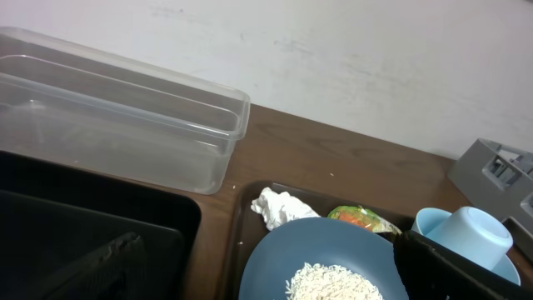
- the blue plate at 322,241 lateral offset from jaws: 55 mm right.
- fingers to the black tray at 60,188 forward along the approach axis: 147 mm.
- the black tray at 60,188 lateral offset from jaws: 203 mm left.
